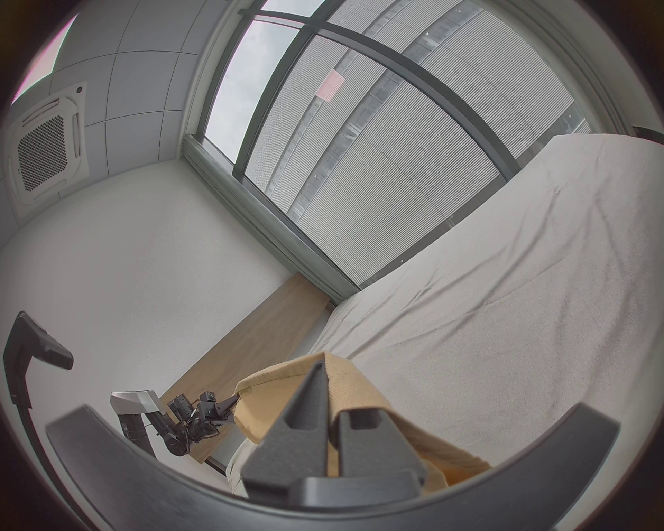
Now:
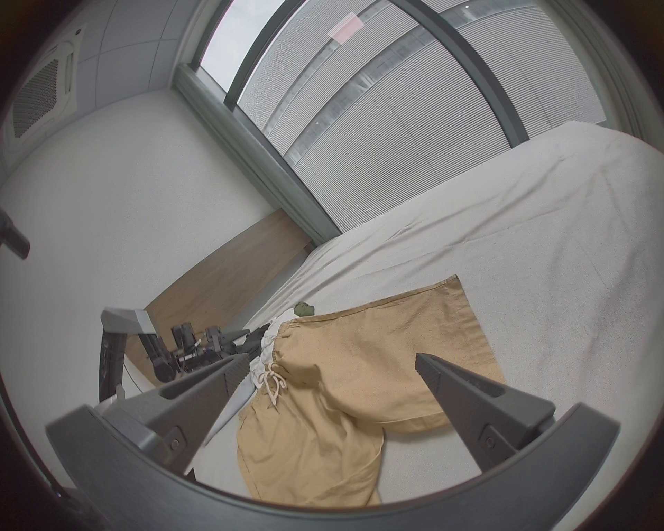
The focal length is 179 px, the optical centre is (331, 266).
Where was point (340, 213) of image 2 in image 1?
[353, 267]
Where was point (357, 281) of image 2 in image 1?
[390, 350]
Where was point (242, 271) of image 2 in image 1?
[269, 340]
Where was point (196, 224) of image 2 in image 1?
[219, 296]
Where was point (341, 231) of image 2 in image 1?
[359, 287]
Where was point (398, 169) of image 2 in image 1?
[405, 223]
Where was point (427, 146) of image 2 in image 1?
[428, 197]
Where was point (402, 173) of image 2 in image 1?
[409, 226]
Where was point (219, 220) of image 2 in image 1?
[241, 290]
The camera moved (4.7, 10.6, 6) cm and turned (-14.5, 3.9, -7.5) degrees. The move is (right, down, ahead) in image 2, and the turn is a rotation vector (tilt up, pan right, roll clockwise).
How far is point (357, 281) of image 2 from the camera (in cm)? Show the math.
Same point in image 1: (390, 350)
Lens distortion: too large to triangulate
Depth by eye ≈ 55.6 cm
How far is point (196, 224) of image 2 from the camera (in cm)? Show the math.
Same point in image 1: (219, 296)
Lens distortion: too large to triangulate
Depth by eye ≈ 104.1 cm
